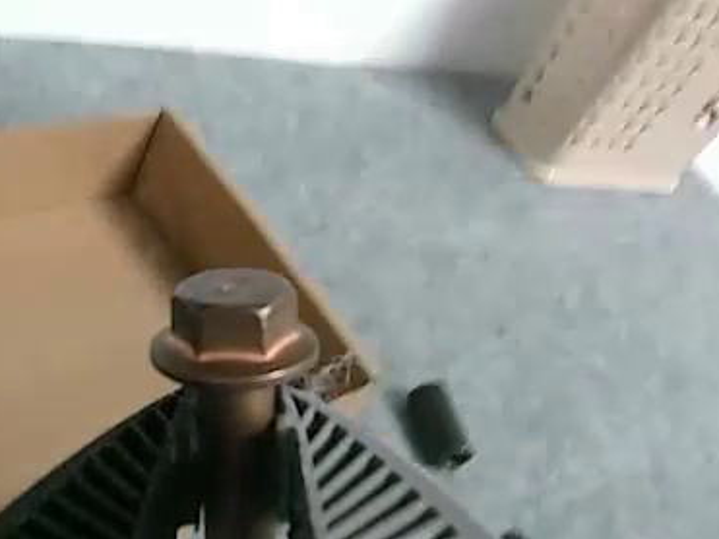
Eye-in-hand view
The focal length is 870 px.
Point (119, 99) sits 0.461m from the camera.
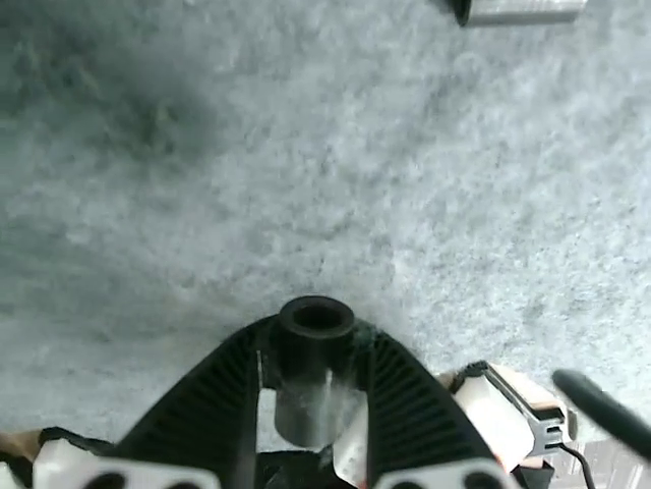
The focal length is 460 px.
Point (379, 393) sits 0.099m from the camera.
